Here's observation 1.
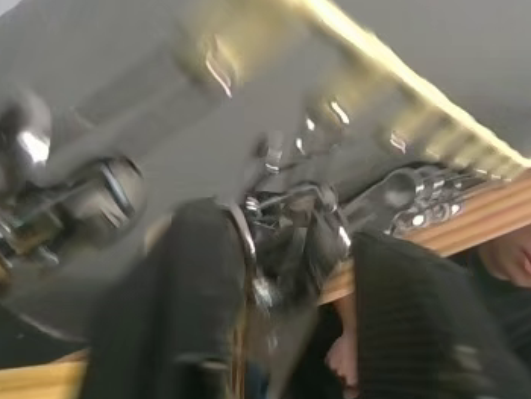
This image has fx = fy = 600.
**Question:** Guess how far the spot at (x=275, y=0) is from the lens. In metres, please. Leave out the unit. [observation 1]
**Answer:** 0.131

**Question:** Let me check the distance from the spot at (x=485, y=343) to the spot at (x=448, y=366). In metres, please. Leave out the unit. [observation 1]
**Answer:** 0.006

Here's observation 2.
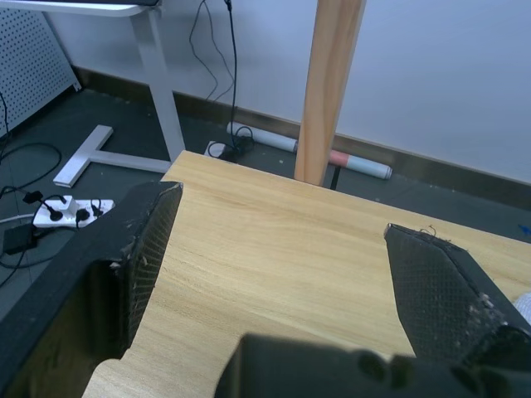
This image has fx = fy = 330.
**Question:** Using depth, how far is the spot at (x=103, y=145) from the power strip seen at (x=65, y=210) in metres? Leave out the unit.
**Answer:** 0.328

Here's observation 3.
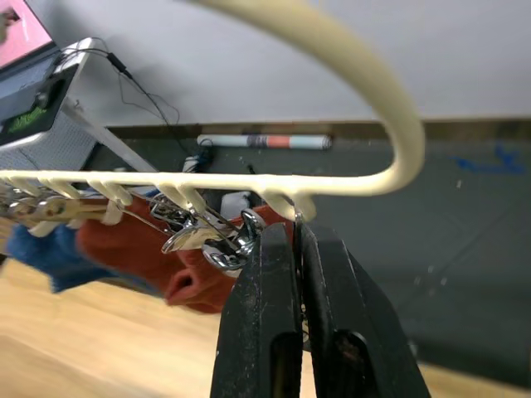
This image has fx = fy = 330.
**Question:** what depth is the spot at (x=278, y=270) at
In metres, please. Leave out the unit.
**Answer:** 0.071

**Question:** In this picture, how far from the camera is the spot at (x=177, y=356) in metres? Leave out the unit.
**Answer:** 0.361

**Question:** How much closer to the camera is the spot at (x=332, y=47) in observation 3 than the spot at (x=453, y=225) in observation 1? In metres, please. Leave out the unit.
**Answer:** 0.405

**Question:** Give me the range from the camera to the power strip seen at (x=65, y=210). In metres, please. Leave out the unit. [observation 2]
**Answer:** 1.160

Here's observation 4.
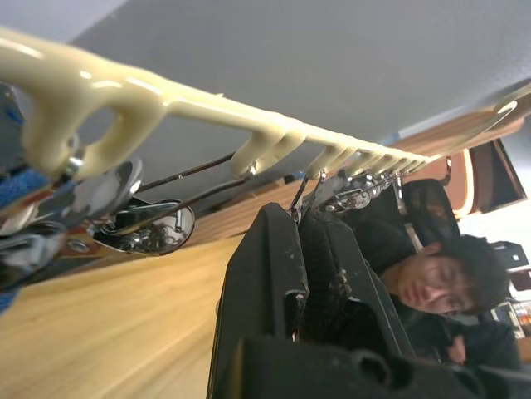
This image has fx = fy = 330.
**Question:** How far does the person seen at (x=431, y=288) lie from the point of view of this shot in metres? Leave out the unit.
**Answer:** 0.777

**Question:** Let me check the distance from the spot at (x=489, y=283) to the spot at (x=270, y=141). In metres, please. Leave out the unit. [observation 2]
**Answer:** 1.201

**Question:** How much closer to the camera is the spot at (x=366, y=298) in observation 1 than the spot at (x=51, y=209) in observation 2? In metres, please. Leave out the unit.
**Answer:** 1.066

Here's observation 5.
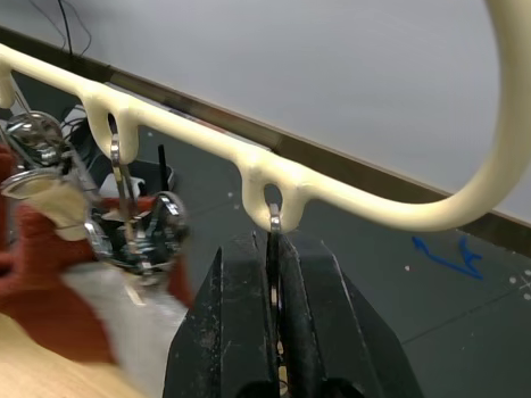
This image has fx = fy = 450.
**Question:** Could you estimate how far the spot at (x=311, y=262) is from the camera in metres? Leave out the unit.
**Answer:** 0.081

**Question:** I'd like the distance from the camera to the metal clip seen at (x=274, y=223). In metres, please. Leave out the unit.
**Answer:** 0.100

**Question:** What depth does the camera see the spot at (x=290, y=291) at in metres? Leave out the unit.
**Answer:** 0.078

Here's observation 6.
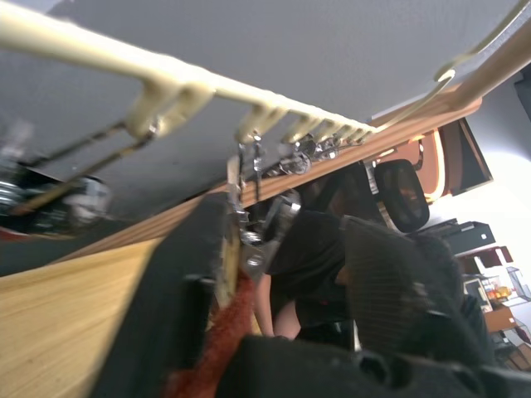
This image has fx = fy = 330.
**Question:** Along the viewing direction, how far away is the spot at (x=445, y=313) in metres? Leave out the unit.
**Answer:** 0.057

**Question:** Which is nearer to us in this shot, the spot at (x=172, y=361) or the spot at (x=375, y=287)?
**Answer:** spot at (x=172, y=361)

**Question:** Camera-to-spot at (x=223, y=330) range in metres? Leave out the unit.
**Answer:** 0.072

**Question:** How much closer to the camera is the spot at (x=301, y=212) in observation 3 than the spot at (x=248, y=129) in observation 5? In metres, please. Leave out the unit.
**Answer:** 1.175

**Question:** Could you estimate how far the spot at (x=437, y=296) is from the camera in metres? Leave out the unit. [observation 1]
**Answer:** 0.078

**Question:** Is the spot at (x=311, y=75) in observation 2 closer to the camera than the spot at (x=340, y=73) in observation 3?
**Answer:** No

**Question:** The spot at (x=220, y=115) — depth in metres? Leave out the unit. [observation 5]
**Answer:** 1.270

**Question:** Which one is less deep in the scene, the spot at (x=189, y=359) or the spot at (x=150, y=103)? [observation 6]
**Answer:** spot at (x=189, y=359)

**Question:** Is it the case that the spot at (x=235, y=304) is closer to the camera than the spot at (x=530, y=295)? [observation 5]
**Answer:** Yes

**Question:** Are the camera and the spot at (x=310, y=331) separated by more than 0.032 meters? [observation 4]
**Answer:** Yes

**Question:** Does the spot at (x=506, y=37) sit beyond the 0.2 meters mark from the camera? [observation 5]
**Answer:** No

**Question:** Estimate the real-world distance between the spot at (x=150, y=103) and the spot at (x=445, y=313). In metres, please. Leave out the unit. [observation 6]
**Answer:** 0.102

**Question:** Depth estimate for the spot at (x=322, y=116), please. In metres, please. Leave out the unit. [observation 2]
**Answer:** 0.225

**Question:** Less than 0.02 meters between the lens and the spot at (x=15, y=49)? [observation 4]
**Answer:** No

